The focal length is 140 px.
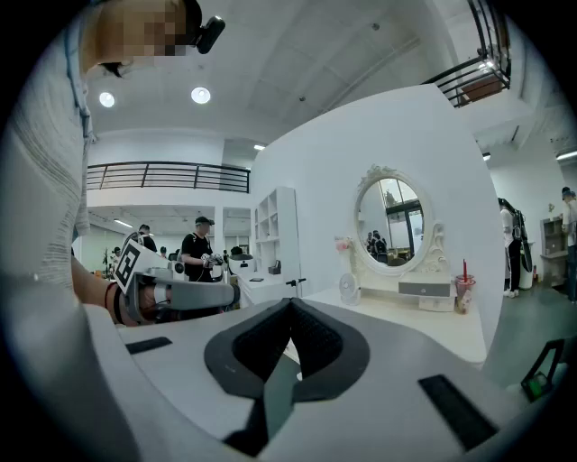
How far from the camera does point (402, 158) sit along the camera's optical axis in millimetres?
622

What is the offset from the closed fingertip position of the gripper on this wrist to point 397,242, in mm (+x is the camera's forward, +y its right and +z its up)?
(613, 671, -14)

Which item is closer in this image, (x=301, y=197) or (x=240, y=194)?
(x=301, y=197)

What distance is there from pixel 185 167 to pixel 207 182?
2.758 feet

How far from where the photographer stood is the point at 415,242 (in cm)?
61.8

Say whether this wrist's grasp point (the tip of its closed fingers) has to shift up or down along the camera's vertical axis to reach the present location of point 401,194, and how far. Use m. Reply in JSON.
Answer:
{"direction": "up", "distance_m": 0.281}

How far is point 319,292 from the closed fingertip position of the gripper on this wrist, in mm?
1019

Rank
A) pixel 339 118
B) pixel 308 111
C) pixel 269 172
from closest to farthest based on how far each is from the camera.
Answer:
pixel 339 118, pixel 269 172, pixel 308 111

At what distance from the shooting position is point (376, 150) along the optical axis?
0.765m

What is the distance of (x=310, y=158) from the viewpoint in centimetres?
141.5

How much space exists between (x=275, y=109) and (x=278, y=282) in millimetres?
5049

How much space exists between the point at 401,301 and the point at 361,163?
3.109 ft

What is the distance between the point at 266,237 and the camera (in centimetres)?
198.2

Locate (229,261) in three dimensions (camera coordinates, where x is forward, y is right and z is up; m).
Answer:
(2.699, -1.289, -0.627)

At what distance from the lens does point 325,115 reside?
3.943ft

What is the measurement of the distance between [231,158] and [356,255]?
4320 mm

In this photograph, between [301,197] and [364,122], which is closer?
[364,122]

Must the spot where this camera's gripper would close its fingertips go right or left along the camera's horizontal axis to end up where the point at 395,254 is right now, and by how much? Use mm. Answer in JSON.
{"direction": "right", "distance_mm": 662}

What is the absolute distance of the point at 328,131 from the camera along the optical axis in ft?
3.822

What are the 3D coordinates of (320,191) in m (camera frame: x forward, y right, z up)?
(1.290, 0.295, 0.391)

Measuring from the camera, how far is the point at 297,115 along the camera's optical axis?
3.830 meters

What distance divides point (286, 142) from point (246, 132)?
2.665 m

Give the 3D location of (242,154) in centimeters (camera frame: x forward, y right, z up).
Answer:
(378.5, -147.9, 239.4)

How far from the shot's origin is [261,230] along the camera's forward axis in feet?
6.837

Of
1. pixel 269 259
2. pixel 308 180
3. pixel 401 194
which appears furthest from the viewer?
pixel 269 259

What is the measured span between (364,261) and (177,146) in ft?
16.901

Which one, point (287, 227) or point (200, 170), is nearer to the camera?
point (287, 227)
